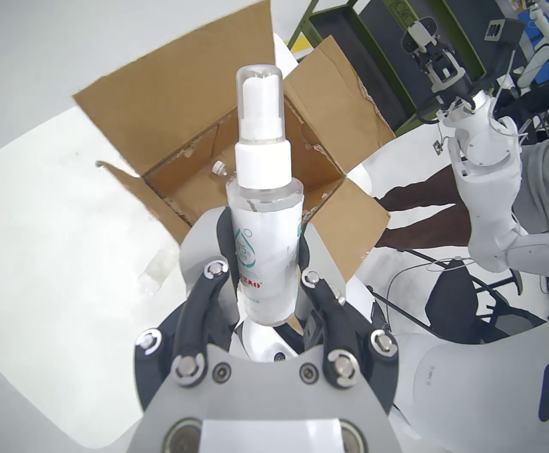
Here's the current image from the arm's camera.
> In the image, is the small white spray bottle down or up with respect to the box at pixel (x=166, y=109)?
down
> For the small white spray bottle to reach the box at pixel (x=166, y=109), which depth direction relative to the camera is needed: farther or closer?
farther
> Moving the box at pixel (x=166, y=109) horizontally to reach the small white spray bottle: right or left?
right
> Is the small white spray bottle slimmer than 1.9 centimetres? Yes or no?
no
